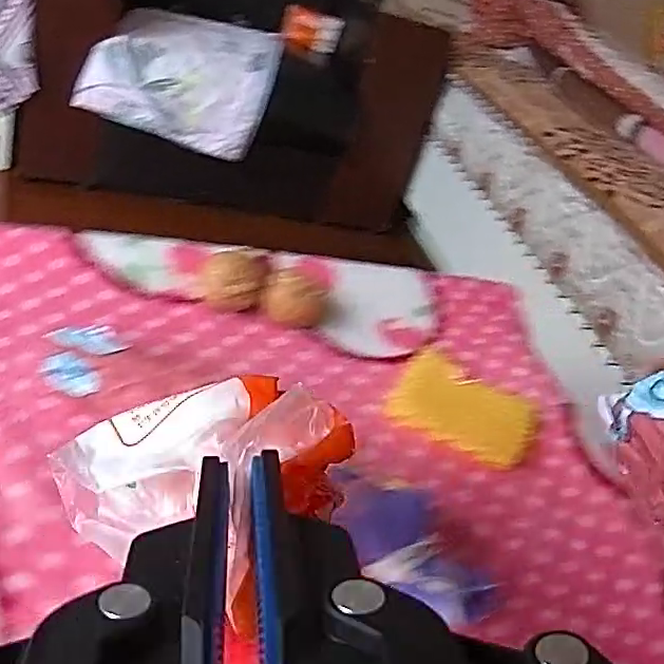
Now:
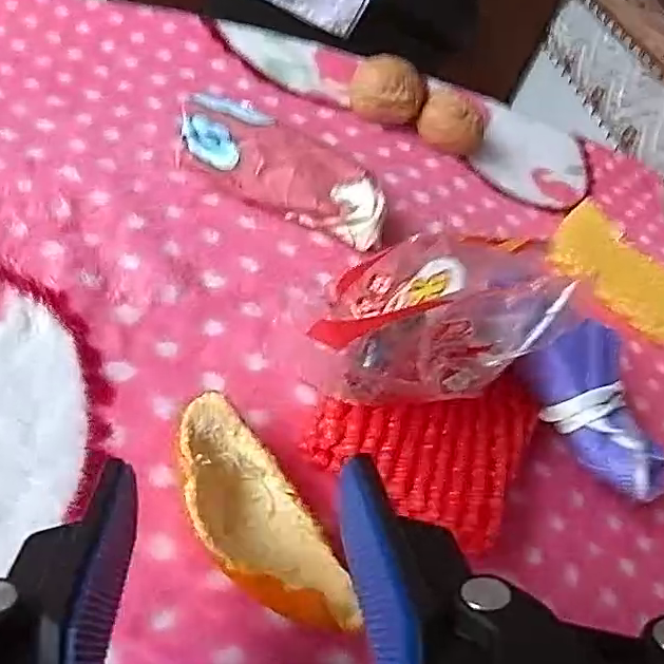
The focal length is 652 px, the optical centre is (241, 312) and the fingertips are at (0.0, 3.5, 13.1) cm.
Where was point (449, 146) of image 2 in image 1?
[293, 321]
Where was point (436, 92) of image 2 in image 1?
[280, 271]
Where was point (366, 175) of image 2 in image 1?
[210, 377]
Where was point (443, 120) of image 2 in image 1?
[285, 300]
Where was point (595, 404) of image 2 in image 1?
[406, 560]
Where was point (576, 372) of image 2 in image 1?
[384, 535]
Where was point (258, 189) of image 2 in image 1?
[115, 409]
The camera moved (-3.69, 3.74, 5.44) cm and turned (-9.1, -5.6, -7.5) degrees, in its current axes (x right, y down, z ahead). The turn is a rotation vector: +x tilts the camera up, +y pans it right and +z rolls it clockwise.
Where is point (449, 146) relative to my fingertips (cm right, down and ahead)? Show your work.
In image 1: (293, 321)
Lens distortion: too large to triangulate
Depth ≈ 31.5 cm
Right of the camera ≈ 10.6 cm
Down from the camera ≈ -8.6 cm
From the fingertips = (right, down, depth) − fingertips = (10.6, -8.6, 31.5) − (0.0, 3.5, 13.1) = (10.6, -12.1, 18.4) cm
If I closed now, would that point be between the fingertips? no
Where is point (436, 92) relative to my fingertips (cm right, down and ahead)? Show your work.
In image 1: (280, 271)
Lens distortion: too large to triangulate
Depth ≈ 31.3 cm
Right of the camera ≈ 10.1 cm
Down from the camera ≈ -11.4 cm
From the fingertips = (right, down, depth) − fingertips = (10.1, -11.4, 31.3) − (0.0, 3.5, 13.1) = (10.1, -14.9, 18.2) cm
If I closed now, would that point be between the fingertips? no
